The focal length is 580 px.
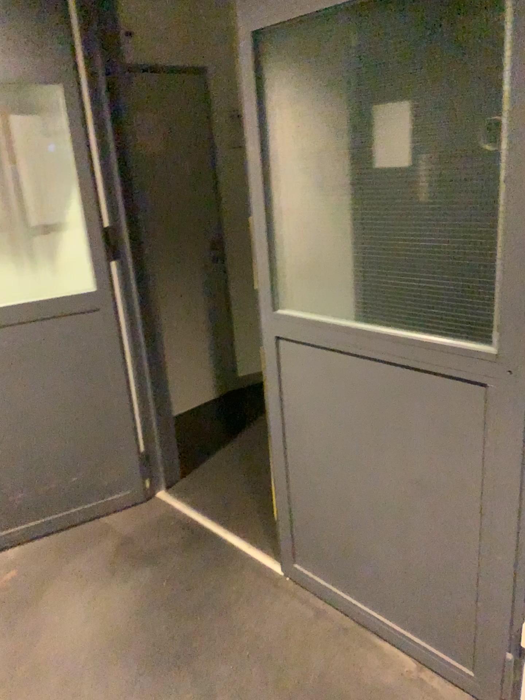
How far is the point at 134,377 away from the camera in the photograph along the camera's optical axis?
8.71ft

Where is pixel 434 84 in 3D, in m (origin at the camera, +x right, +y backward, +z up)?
(0.38, -1.29, 0.57)

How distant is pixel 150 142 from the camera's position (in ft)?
10.8

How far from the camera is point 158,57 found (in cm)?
325

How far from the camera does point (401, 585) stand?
176 cm

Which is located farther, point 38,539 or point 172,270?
point 172,270

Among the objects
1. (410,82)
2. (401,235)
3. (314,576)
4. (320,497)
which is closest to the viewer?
(410,82)

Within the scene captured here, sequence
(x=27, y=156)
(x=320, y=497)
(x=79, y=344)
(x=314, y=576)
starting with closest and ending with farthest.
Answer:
(x=320, y=497) → (x=314, y=576) → (x=27, y=156) → (x=79, y=344)

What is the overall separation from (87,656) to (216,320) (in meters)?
2.33

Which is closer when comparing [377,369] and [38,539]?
[377,369]

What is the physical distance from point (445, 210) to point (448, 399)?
0.46 meters

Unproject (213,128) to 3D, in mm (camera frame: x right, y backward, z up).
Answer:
(-298, -3625, 1326)

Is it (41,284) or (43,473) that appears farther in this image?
(43,473)

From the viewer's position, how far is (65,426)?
8.25 ft

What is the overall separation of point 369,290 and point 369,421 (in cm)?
38

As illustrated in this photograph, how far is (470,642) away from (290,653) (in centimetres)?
57

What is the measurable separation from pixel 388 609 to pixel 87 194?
6.24ft

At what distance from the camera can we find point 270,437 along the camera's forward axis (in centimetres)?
200

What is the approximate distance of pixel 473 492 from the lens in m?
1.48

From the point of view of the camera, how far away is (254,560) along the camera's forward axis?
90.7 inches

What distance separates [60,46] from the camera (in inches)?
85.9

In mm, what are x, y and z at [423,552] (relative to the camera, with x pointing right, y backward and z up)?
(461, -1657, -596)

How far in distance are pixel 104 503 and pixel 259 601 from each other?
951 millimetres
